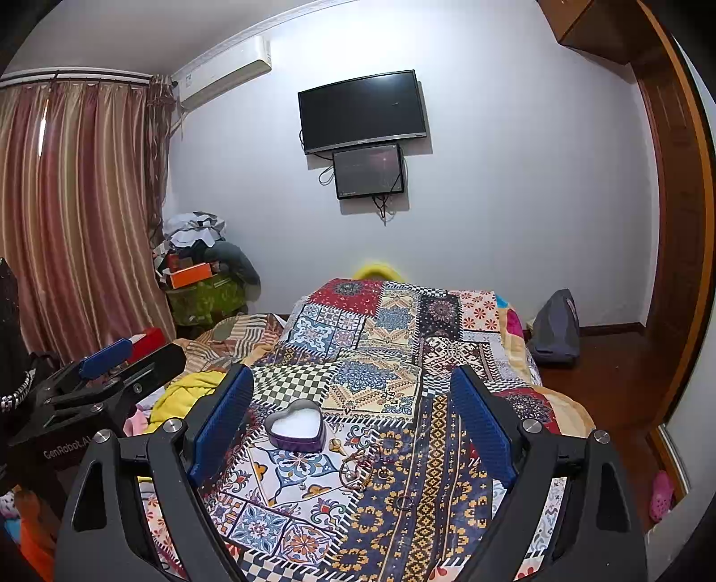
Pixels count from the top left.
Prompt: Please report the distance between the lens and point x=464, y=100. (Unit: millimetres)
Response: 1185 millimetres.

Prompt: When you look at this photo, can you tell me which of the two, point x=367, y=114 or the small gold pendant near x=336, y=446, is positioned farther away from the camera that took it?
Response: Point x=367, y=114.

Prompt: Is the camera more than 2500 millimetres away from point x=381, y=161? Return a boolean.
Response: False

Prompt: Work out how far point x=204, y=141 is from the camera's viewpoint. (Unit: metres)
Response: 1.716 metres.

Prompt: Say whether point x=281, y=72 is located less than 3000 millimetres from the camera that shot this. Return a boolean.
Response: True

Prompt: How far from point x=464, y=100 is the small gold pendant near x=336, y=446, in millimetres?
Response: 1709 millimetres.

